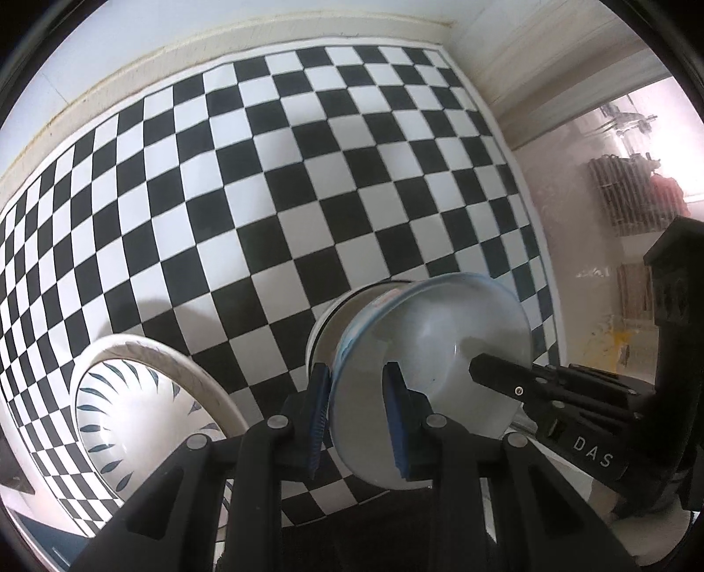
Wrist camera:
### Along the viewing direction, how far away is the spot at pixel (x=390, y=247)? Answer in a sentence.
The depth of the spot at pixel (x=390, y=247) is 23.8 cm.

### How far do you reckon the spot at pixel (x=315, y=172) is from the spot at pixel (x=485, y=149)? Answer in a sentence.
The distance of the spot at pixel (x=315, y=172) from the spot at pixel (x=485, y=149) is about 21.8 cm.

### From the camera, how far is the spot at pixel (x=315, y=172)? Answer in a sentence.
The distance from the camera to the spot at pixel (x=315, y=172) is 21.9 cm.

